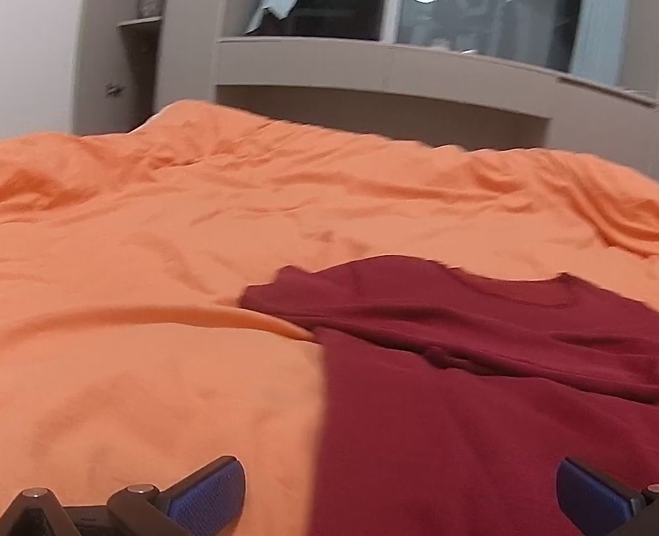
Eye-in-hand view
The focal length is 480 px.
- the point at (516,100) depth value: 69in
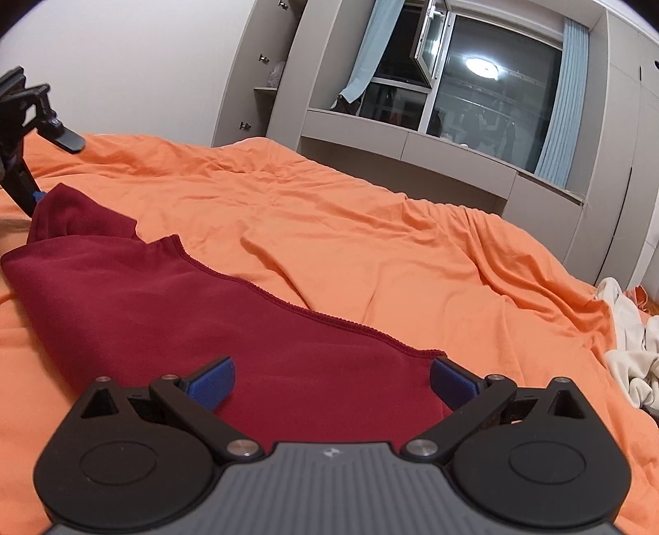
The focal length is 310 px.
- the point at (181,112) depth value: 61in
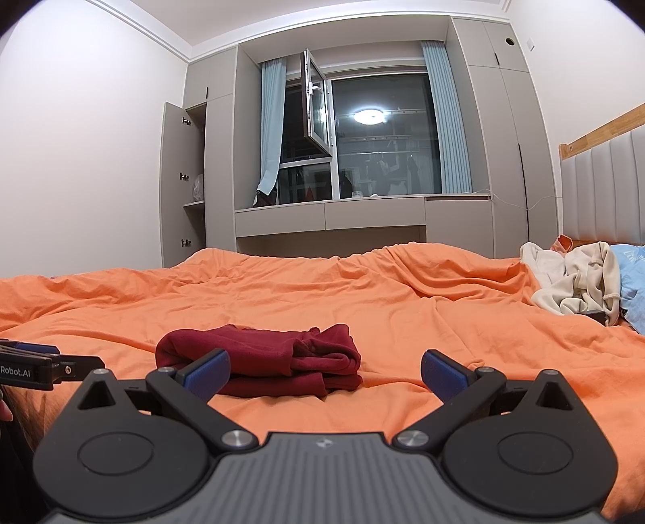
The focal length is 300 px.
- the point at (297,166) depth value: 107in
